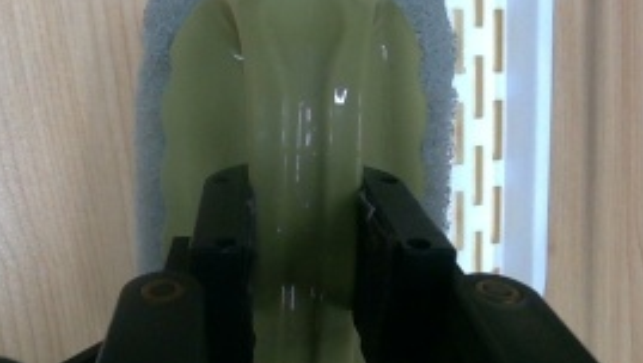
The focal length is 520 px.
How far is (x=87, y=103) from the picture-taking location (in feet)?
0.48

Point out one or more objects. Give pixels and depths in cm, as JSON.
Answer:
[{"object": "white slotted tray", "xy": [495, 106], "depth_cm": 19.8}]

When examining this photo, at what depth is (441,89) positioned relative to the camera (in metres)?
0.12

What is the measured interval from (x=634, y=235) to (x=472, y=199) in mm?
109

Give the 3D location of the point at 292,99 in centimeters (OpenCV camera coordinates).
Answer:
(-0.5, -1.4, 8.9)

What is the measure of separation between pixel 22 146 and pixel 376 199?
0.358ft

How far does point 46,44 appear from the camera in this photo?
14.1 cm

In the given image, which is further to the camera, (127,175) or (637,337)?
(637,337)

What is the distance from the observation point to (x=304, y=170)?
0.295 ft

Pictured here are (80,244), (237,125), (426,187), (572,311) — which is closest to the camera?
(237,125)

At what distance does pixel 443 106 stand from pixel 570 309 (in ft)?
0.54

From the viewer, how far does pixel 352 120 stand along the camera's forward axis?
0.09 meters

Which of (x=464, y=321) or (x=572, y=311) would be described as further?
(x=572, y=311)

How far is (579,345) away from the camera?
0.218ft

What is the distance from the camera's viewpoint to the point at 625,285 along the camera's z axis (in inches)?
10.27

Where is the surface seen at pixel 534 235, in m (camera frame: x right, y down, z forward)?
(0.076, 0.020, 0.201)

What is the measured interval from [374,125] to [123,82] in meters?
0.09

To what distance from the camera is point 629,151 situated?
25.1 centimetres
